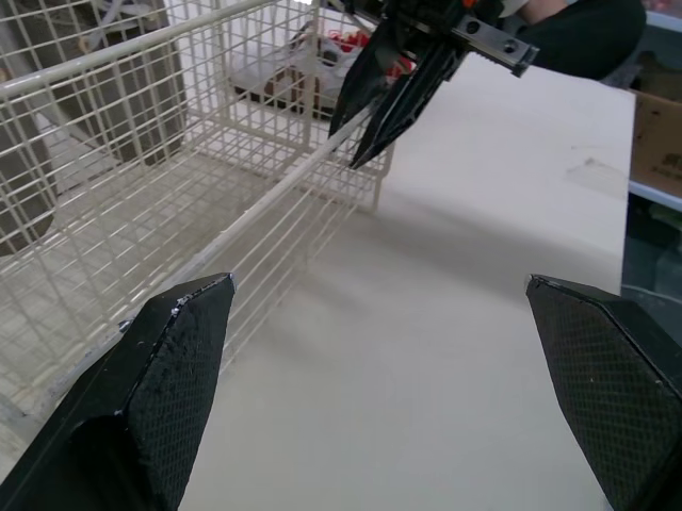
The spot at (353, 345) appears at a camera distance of 24cm.
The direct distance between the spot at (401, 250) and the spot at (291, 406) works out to 14cm.
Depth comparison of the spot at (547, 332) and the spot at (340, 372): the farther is the spot at (340, 372).
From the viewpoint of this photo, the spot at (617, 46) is 81cm away.
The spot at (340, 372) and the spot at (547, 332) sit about 15cm from each other.
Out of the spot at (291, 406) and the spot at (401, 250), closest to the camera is the spot at (291, 406).
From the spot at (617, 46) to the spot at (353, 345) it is 90cm.
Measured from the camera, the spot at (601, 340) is 7cm away.
